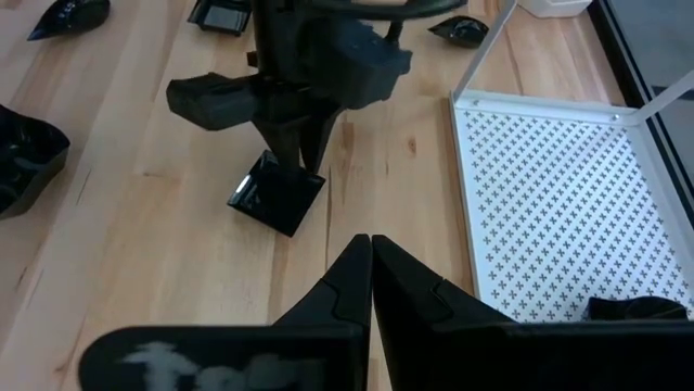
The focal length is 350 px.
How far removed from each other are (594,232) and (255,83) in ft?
1.110

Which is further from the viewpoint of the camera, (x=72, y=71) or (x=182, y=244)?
(x=72, y=71)

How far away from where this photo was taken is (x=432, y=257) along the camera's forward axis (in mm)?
310

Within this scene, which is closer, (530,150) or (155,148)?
(155,148)

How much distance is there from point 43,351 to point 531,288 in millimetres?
379

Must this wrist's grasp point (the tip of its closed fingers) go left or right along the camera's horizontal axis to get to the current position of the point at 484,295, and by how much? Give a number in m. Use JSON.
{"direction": "right", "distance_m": 0.108}

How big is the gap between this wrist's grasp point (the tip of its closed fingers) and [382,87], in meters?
0.147

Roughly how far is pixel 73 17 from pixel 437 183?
1.335ft

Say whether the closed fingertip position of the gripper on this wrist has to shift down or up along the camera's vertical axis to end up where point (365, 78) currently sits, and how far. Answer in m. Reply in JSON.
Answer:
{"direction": "up", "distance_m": 0.089}

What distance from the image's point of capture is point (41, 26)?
1.133 ft

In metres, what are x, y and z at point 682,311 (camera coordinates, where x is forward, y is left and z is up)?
(0.275, -0.266, -0.091)

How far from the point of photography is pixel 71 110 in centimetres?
32.8

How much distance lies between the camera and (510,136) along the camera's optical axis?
37.9 centimetres

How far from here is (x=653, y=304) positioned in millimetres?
278

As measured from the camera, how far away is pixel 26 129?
27.8cm

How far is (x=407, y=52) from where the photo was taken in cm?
23.3

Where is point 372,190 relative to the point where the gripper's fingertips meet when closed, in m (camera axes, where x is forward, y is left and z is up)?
(0.222, -0.016, 0.023)

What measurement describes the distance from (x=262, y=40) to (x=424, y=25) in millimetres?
286

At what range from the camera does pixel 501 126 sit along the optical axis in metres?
0.383

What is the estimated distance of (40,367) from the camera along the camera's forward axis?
0.239 metres

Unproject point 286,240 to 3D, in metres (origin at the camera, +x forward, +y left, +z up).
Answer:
(0.300, 0.048, -0.038)

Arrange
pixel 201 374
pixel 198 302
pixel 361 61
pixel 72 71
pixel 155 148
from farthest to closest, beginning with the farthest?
1. pixel 72 71
2. pixel 155 148
3. pixel 198 302
4. pixel 361 61
5. pixel 201 374

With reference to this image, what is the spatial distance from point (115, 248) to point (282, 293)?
13.8cm

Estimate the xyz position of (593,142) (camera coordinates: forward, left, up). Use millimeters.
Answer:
(391, -279, 59)

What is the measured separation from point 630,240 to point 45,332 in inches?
19.81

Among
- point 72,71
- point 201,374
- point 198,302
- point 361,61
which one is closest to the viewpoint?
point 201,374
